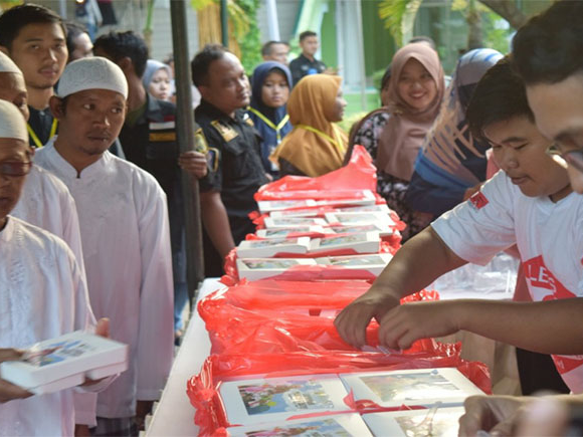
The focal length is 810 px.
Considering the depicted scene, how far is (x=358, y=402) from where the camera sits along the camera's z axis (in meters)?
1.46

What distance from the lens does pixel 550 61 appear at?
106 centimetres

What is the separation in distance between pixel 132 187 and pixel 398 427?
2071mm

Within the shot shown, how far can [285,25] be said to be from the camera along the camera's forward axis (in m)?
19.2

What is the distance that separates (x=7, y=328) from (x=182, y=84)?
191cm

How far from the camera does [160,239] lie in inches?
128

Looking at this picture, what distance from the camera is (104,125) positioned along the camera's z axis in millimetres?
2994

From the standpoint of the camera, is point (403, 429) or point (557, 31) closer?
point (557, 31)

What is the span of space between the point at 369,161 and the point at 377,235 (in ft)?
4.28

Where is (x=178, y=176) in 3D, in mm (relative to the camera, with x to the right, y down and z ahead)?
(-654, -244, 4669)

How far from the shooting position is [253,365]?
169 cm

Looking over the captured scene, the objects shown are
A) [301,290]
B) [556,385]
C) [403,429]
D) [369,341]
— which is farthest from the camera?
[556,385]

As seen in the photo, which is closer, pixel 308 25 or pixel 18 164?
pixel 18 164

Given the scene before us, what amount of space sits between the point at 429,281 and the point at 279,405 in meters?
0.68

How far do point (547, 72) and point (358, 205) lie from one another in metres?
2.51

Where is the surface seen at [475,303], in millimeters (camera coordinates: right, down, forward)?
(360, 167, 1592)

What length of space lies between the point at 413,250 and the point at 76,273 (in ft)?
2.99

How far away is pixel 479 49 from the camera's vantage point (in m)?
3.11

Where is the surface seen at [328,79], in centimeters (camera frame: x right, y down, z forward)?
(23, -87, 508)

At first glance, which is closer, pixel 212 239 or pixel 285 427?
pixel 285 427

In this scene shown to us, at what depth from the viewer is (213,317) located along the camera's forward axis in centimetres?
203

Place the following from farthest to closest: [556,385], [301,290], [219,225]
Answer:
1. [219,225]
2. [556,385]
3. [301,290]

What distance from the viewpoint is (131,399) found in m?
3.28
